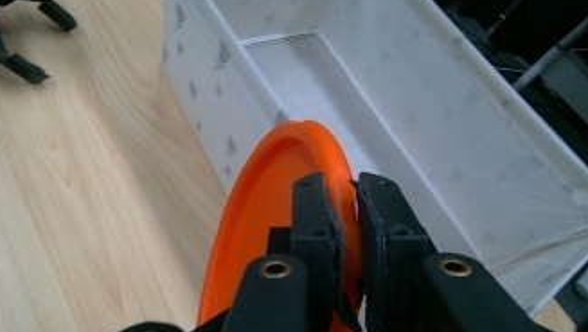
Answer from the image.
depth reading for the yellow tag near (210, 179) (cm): No yellow tag visible
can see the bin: Yes
